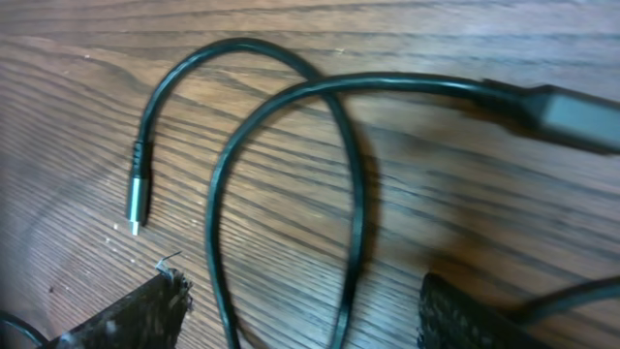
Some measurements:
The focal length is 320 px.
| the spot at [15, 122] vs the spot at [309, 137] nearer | The spot at [309, 137] |
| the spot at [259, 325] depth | 5 inches |
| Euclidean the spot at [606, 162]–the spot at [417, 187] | 2 inches |
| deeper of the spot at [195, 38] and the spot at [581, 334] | The spot at [195, 38] |
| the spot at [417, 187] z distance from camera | 4 inches |
